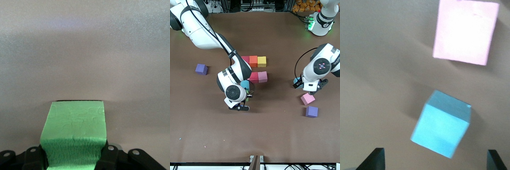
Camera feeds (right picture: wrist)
Input: Q: in the gripper's frame, how should the end effector translate to align with the loose pink block at (466, 29) in cm?
Output: 3.1 cm right, 12.6 cm up
Input: I need to know whether the loose light blue block at (441, 129) is less than 2 cm from the hand's fingertips. (Y/N)
Output: N
Input: 6 cm forward along the gripper axis — would that still leave it short of the loose pink block at (466, 29)? (Y/N)
Output: N
